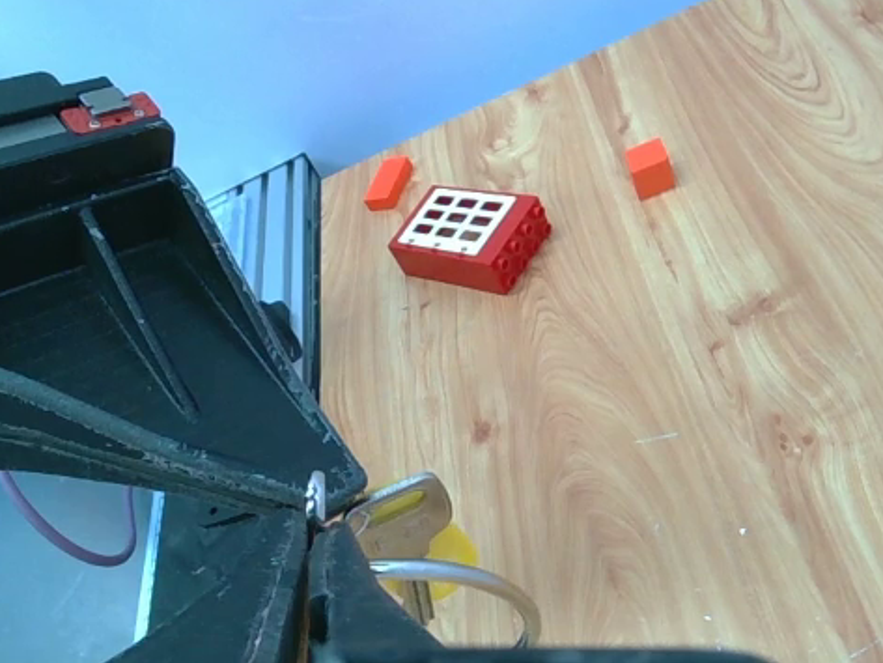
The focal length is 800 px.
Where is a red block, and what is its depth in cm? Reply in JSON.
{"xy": [465, 243], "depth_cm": 55.4}
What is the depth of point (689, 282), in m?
0.484
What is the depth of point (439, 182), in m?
0.662
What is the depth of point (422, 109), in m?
0.745
